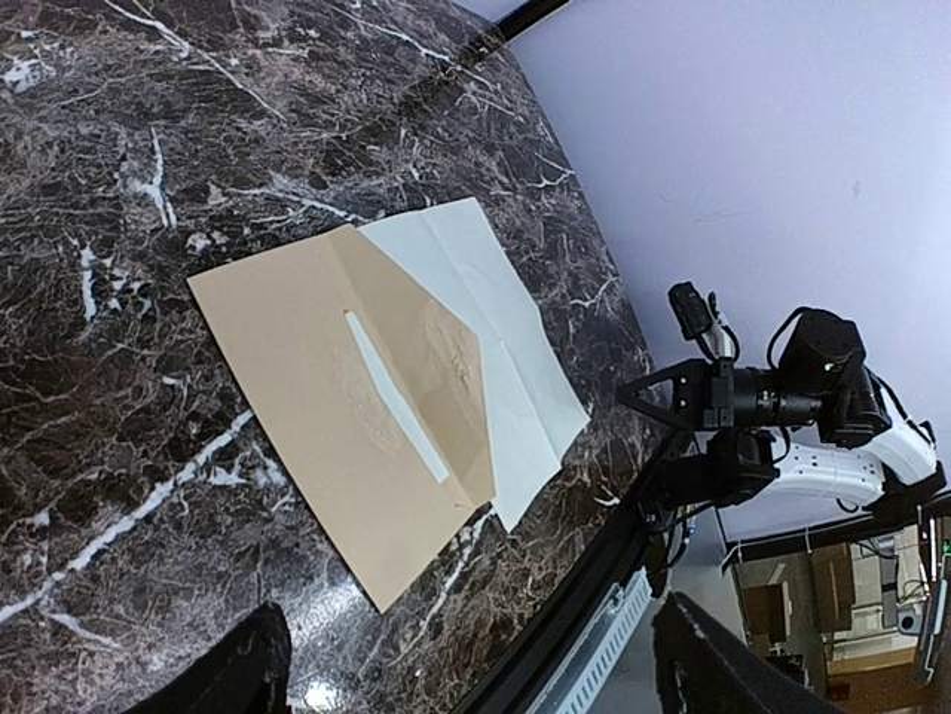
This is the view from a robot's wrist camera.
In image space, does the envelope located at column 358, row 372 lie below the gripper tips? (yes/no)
no

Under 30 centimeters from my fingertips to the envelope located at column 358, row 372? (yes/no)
yes

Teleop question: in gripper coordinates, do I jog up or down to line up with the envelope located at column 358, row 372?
down

